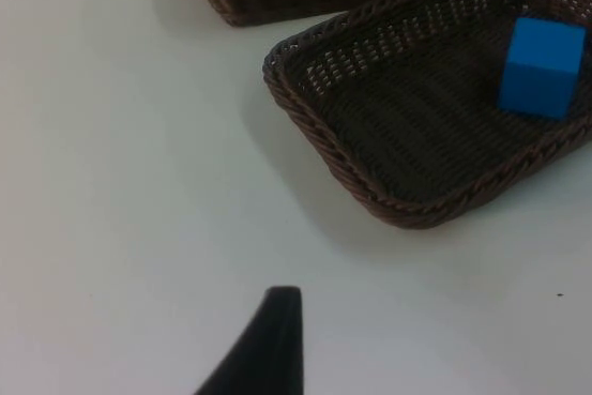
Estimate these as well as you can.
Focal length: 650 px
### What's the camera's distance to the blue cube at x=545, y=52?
about 471 millimeters

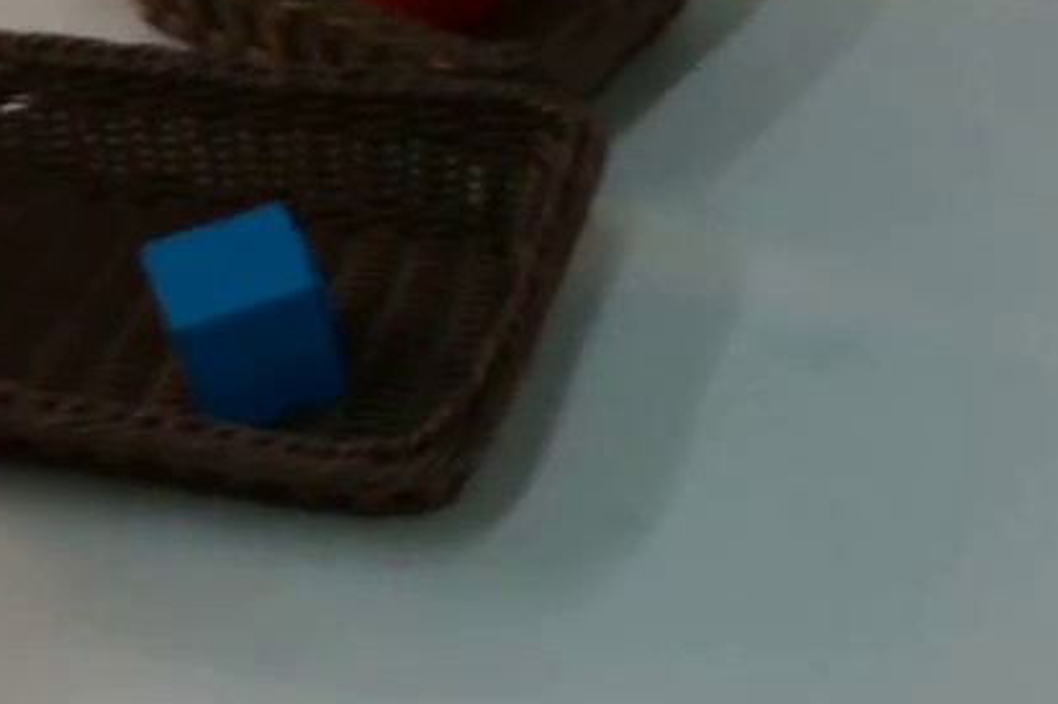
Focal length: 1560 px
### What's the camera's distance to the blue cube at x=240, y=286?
about 515 millimeters

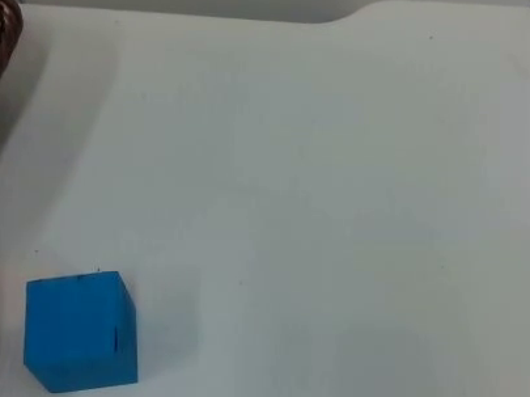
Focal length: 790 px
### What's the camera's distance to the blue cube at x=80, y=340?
about 427 millimeters

